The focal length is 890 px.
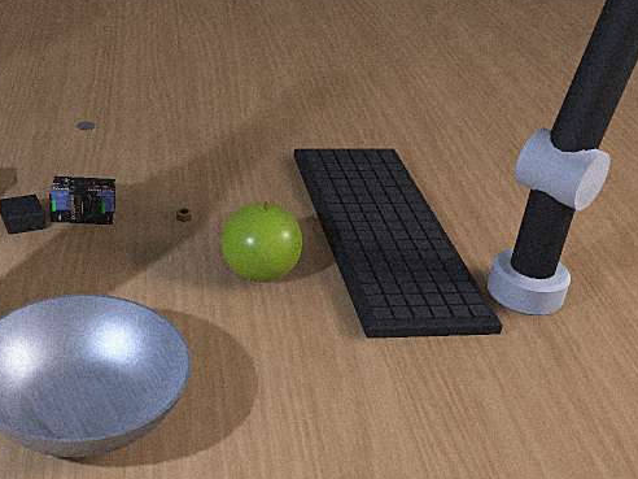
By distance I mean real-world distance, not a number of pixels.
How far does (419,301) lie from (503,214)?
0.810ft

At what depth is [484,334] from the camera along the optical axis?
84.8 centimetres

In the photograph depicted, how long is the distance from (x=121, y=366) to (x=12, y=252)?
0.217m

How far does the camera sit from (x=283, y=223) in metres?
0.846

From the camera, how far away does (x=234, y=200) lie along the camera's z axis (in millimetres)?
1007

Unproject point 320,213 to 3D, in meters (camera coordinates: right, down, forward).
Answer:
(0.002, -0.029, 0.981)

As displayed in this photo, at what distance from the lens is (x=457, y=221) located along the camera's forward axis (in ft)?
3.368

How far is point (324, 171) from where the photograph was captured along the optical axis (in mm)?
1054

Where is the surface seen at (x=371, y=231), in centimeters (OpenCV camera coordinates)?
(5.6, -0.8, 95.8)

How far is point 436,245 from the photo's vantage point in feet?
3.094

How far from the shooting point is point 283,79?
132.5 centimetres

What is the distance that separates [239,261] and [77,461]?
261 mm

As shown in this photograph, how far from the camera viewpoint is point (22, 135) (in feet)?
3.545

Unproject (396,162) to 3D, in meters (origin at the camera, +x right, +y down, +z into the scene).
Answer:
(0.094, -0.094, 1.097)

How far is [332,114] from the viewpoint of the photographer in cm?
123.7

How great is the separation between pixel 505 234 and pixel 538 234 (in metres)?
0.159

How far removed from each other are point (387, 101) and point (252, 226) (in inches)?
20.53
